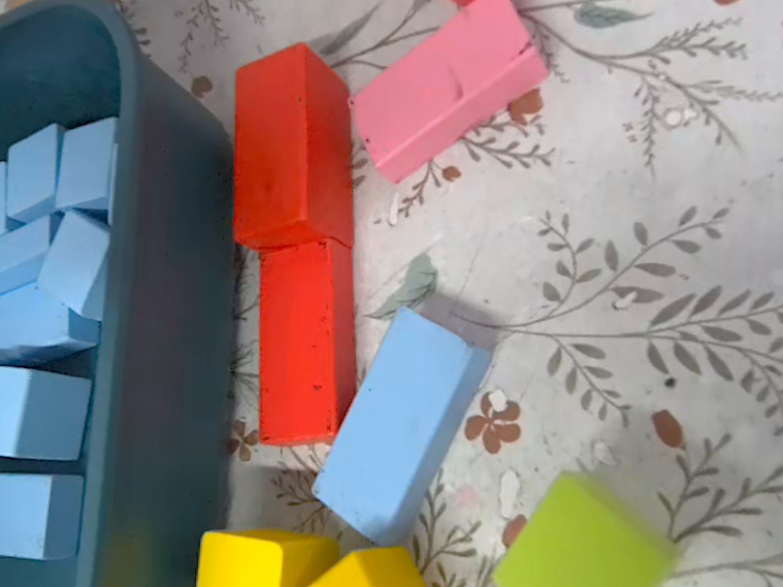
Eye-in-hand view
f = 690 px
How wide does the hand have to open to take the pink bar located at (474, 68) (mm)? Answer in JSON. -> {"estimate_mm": 31}
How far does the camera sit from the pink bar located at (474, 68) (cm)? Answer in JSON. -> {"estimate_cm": 21.3}
